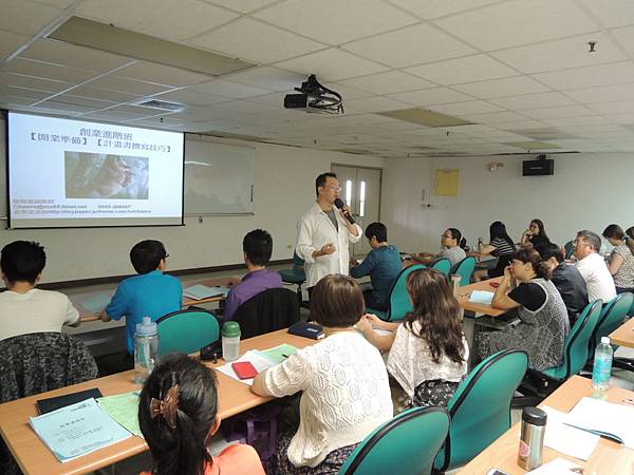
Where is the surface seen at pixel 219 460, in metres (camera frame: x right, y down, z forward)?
(-0.25, 0.56, 1.09)

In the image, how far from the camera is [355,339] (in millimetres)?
1600

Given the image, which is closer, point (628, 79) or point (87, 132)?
point (628, 79)

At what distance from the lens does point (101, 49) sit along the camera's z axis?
9.94 feet

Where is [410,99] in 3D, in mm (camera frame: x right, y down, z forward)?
(916, -1350, 4238)

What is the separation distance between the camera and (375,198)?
1123 centimetres

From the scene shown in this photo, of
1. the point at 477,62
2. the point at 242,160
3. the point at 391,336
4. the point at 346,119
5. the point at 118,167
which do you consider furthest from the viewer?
the point at 242,160

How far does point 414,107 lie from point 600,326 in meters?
2.69

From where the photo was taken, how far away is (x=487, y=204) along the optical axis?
9508mm

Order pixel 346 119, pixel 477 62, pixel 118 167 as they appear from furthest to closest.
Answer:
1. pixel 118 167
2. pixel 346 119
3. pixel 477 62

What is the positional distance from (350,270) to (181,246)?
14.1 ft

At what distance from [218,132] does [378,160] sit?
492 cm

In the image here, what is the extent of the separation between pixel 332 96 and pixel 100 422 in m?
2.96

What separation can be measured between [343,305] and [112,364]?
1.96 m

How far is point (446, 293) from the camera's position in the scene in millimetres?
2084

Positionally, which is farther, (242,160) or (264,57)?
(242,160)

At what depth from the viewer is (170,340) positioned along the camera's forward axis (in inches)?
90.0

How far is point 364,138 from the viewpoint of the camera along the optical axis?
7.31 m

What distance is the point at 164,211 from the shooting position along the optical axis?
7.29 meters

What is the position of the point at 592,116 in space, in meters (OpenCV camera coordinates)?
(2.99, -1.31, 4.70)

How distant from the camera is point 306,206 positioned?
9.59 metres

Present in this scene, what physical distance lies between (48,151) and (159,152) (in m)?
1.59
